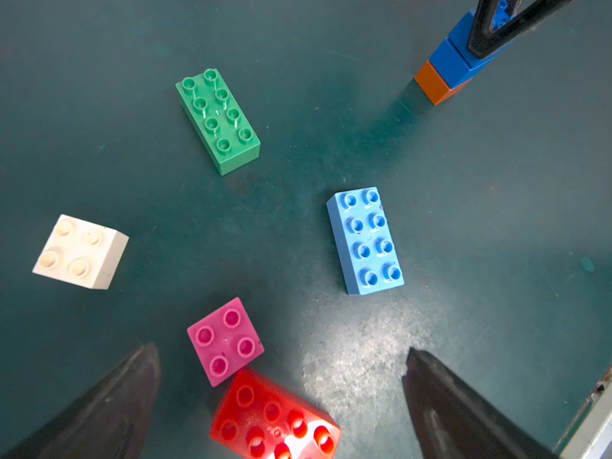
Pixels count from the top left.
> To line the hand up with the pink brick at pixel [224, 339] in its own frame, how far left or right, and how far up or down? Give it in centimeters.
3.1 to the left, 2.9 down
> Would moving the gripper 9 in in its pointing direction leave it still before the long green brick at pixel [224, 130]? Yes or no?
no
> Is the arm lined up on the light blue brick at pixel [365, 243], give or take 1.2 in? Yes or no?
no
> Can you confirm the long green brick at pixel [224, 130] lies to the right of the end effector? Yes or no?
no
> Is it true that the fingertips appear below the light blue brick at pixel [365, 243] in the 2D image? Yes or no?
yes
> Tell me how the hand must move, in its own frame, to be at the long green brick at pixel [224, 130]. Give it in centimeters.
3.9 to the left, 5.9 up, 11.8 forward
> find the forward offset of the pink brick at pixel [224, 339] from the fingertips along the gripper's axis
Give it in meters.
0.036
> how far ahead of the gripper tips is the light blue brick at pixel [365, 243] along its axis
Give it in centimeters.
7.7
